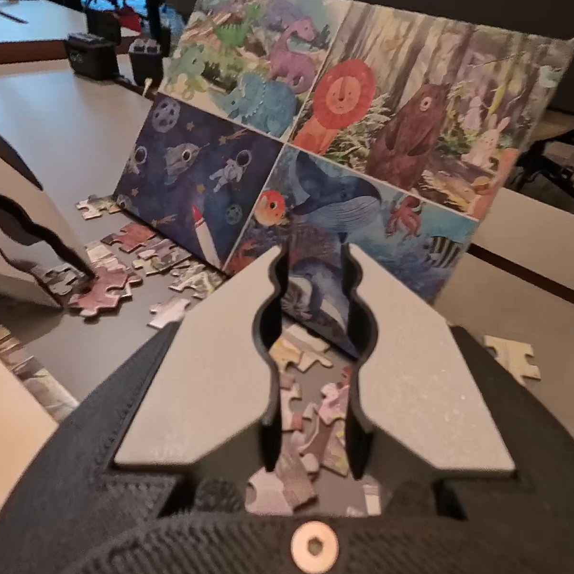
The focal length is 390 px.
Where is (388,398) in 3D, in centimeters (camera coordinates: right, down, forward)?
(2.0, 2.2, 7.4)

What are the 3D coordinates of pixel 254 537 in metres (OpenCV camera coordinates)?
(-0.004, 0.033, 0.052)

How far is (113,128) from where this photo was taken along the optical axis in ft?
1.711

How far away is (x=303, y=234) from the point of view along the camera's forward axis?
10.92 inches

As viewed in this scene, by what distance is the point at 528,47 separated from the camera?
8.33 inches

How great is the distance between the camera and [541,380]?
0.248 m

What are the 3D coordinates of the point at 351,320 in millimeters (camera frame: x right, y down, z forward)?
(19, 9, 106)

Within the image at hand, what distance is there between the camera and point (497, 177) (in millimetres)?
216

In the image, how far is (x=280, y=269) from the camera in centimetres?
12.6

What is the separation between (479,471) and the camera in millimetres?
61

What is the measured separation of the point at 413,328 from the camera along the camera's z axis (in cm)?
9.0

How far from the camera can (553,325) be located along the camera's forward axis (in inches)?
11.31

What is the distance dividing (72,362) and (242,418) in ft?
0.698
